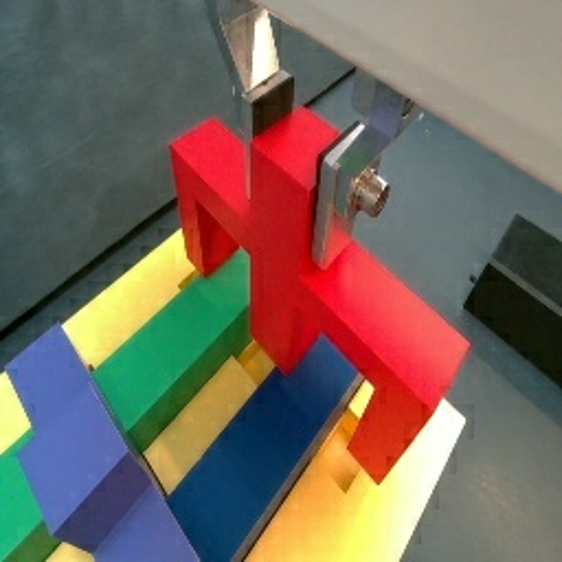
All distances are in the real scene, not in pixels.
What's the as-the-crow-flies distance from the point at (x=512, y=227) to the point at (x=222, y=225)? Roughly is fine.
30 cm
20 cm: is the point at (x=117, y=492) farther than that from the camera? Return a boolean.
false
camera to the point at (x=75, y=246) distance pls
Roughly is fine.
32 cm
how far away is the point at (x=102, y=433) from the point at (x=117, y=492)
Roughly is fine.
2 cm
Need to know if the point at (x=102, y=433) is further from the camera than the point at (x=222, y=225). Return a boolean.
false
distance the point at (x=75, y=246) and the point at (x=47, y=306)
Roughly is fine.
5 cm
